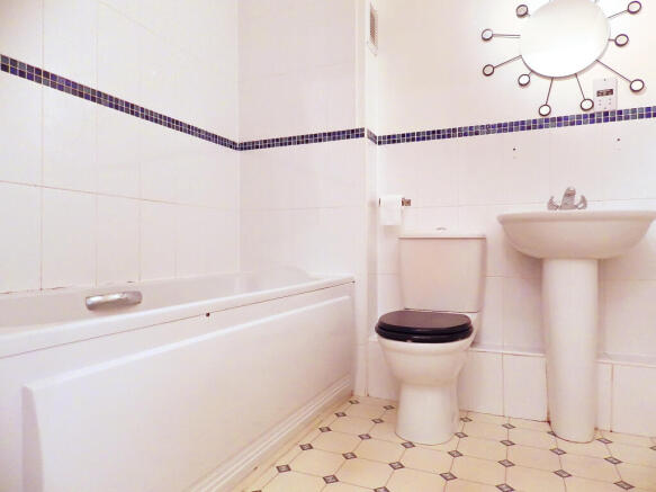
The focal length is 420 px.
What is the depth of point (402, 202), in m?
2.104
